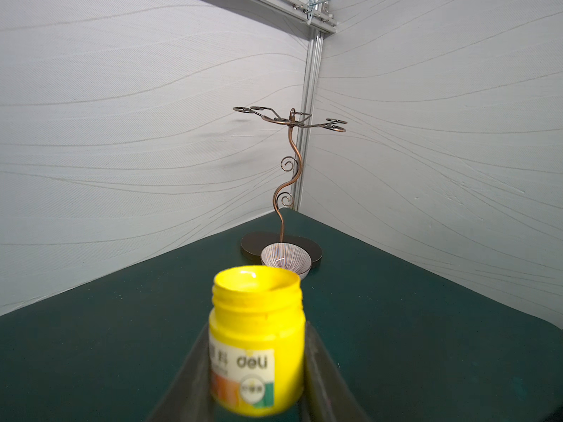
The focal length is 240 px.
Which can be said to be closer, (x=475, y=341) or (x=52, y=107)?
(x=52, y=107)

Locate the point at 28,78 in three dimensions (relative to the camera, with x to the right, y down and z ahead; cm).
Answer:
(-38.7, -19.0, 32.5)

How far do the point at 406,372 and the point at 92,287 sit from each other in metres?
0.59

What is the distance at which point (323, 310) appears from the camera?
485 millimetres

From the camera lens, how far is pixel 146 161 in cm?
49.1

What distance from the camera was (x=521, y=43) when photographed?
1.638 ft

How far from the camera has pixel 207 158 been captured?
60.3 cm

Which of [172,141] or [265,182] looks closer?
[172,141]

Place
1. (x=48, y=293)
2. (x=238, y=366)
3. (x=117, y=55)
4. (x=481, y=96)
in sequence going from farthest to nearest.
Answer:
(x=481, y=96), (x=48, y=293), (x=117, y=55), (x=238, y=366)

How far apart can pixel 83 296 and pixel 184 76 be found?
0.47m

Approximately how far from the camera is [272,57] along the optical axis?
66.5 cm

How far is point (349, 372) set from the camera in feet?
1.26

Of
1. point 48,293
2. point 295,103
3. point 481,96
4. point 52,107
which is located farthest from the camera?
point 295,103

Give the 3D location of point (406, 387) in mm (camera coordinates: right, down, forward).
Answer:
(183, 244, 376)

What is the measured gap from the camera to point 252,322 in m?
0.07

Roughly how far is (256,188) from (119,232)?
41.0cm

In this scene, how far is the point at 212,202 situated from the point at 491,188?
667mm

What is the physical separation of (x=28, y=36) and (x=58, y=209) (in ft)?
0.85

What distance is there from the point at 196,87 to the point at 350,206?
562mm

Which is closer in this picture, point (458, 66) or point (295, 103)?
point (458, 66)

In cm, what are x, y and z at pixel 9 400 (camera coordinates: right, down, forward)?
(-34.8, 22.7, 28.0)

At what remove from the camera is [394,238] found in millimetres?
731

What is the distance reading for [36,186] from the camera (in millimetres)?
368
